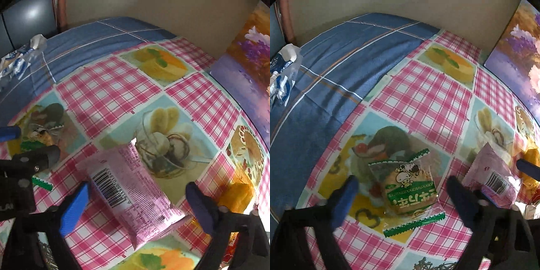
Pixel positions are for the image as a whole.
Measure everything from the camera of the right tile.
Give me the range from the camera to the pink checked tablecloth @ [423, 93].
17.3 cm
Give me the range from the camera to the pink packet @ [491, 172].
11.6 cm
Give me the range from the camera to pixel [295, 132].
12.4 cm
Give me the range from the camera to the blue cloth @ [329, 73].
16.6 cm
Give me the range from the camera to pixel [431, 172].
13.8 cm
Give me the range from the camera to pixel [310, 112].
13.8 cm
